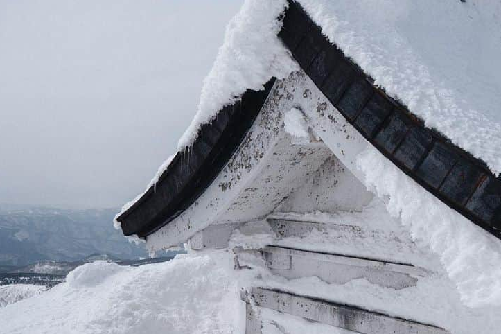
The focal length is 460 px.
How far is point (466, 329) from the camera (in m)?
3.216
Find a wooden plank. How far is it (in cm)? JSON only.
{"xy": [357, 320], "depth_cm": 379.7}
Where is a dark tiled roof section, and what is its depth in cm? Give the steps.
Location: (194, 166)
Edge pixels: (129, 235), (272, 80)
Apparent size = sqrt((272 - 129)^2 + (235 - 80)^2) = 211 px
Real size ≈ 175.6 cm
Depth = focal length * real size / apparent size = 460 * 175.6 / 211 = 382.8 cm
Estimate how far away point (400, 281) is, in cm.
358.7
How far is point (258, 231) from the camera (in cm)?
452.4
